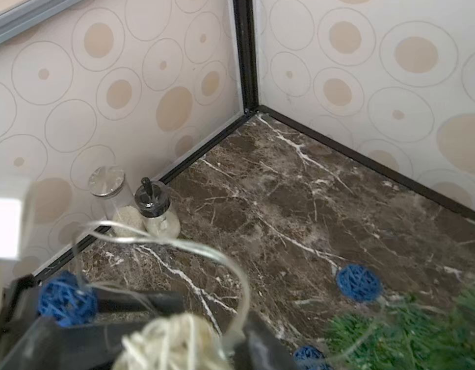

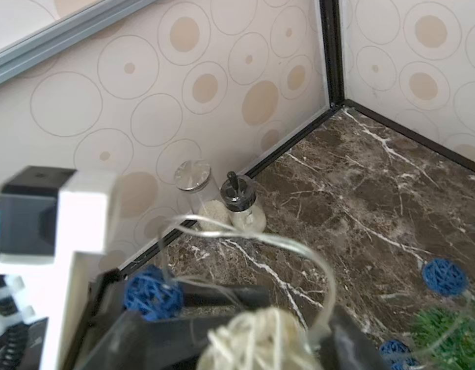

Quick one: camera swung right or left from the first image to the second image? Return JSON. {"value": "left"}
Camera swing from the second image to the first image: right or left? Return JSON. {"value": "right"}
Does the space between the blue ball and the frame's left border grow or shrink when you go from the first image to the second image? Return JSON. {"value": "grow"}
